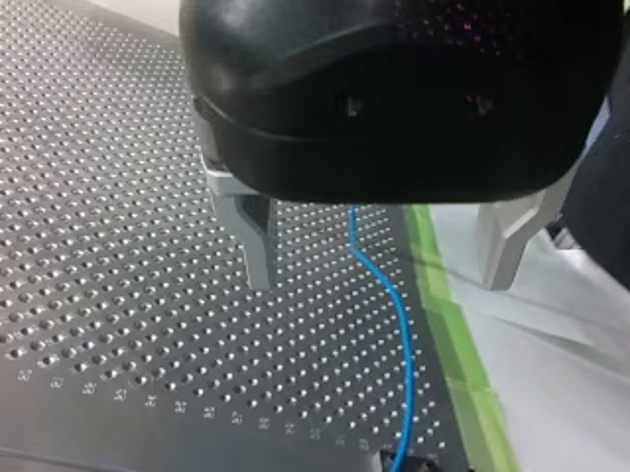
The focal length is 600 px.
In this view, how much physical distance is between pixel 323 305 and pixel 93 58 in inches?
17.57

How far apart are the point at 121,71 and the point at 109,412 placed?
500 mm

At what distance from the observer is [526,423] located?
21.25 inches

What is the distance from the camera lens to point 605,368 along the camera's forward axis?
0.672m

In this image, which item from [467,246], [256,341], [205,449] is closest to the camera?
[205,449]

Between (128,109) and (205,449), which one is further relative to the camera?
(128,109)

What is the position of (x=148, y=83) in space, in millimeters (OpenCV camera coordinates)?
(-208, -191, 766)

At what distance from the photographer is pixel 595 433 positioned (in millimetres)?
569

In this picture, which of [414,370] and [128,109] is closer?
[414,370]

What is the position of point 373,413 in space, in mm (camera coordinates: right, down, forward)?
(46, 143, 473)

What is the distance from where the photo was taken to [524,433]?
527 mm

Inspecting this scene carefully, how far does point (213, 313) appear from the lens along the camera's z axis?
1.614 ft

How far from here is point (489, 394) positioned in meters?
0.551

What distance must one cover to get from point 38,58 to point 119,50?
0.410 ft

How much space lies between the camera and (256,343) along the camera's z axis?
487mm

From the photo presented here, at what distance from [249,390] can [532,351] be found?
1.136 feet

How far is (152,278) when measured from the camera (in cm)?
49.6
